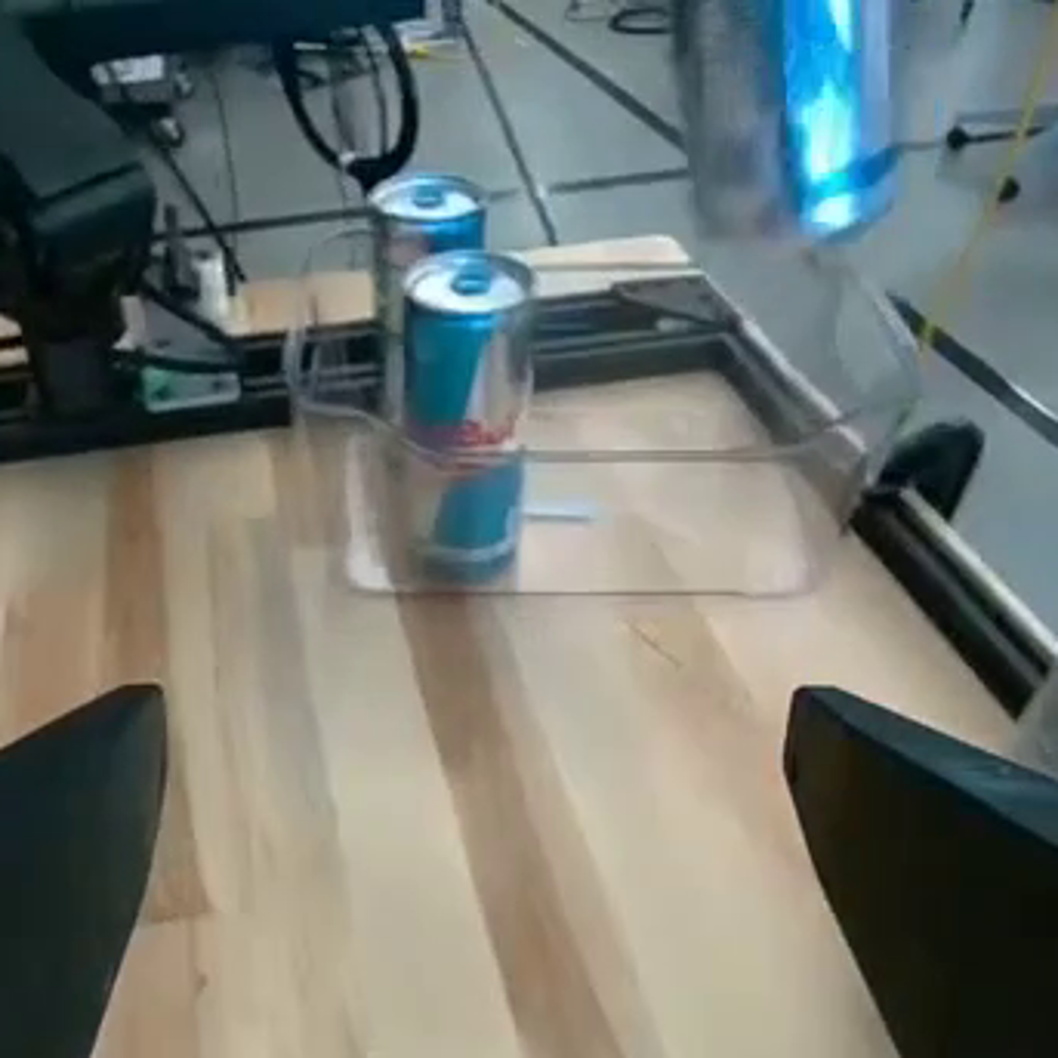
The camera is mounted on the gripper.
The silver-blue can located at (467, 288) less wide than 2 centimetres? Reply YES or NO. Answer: NO
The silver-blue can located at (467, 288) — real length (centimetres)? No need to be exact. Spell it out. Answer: Fourteen centimetres
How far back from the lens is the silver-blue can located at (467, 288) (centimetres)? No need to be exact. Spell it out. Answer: Thirty-nine centimetres
